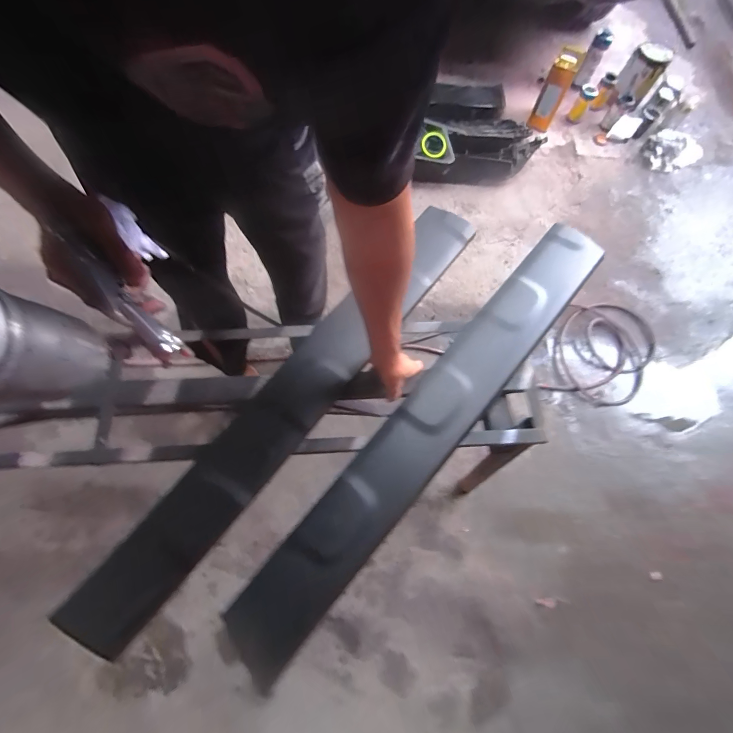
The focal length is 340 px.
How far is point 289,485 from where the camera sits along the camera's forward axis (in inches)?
42.39

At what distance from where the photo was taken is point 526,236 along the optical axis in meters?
1.384

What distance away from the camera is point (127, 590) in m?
0.528

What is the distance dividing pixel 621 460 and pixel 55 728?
5.718ft

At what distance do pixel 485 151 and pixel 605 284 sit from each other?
766 millimetres

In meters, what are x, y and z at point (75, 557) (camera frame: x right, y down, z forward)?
(-0.849, 0.557, 0.987)

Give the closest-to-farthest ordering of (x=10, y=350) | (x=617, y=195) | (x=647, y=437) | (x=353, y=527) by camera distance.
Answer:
(x=10, y=350) → (x=353, y=527) → (x=647, y=437) → (x=617, y=195)

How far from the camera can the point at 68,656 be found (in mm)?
913

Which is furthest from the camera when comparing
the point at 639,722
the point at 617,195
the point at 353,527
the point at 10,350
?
the point at 617,195

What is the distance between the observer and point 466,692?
2.947 feet

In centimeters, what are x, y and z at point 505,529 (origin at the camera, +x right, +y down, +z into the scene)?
(43.4, 51.0, 105.8)

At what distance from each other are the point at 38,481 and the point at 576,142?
97.94 inches

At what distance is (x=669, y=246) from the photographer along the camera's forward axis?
4.534 ft

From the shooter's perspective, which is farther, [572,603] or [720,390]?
[720,390]

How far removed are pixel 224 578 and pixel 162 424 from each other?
0.529 metres

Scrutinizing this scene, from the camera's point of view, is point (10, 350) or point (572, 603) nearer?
point (10, 350)

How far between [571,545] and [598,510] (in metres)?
0.142

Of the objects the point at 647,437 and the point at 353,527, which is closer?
the point at 353,527

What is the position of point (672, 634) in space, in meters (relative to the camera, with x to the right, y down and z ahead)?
(0.835, 0.733, 0.925)

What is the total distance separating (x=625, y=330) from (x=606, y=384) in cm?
23.8

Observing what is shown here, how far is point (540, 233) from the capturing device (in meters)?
1.387

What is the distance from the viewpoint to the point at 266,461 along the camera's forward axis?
2.067 feet

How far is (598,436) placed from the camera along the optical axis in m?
1.147
